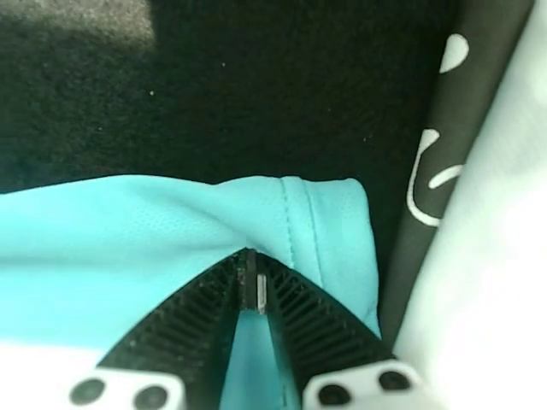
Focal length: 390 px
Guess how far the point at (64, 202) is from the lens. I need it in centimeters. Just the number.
12.8
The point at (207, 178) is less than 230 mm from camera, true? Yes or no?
Yes
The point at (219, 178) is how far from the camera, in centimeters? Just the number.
13.7
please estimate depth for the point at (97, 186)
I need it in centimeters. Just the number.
13.0
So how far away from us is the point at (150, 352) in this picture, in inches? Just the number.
3.4
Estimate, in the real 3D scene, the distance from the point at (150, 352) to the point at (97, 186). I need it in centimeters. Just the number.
6.5
